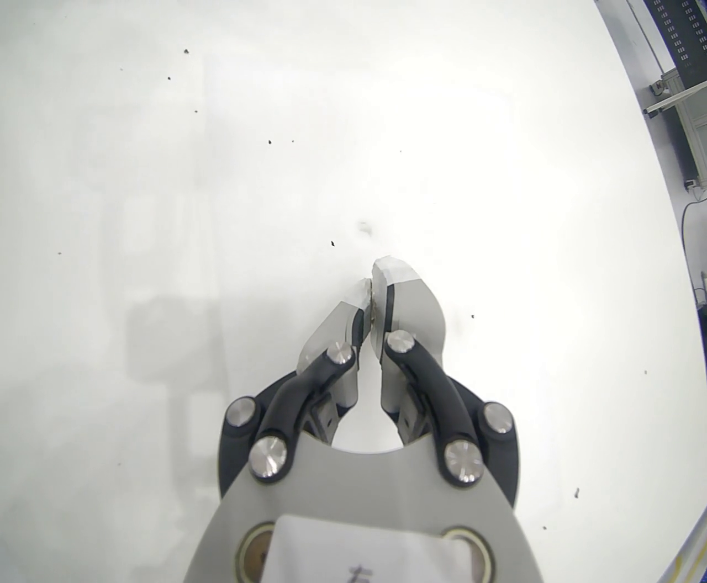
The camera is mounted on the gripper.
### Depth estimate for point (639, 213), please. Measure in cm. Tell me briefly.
The distance from the camera to point (639, 213) is 41 centimeters.

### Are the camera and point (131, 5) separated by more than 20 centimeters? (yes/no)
Yes.

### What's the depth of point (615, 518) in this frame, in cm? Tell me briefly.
Point (615, 518) lies at roughly 31 centimeters from the camera.

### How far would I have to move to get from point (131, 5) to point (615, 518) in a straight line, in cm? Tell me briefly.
Measured point to point, point (131, 5) and point (615, 518) are 96 centimeters apart.

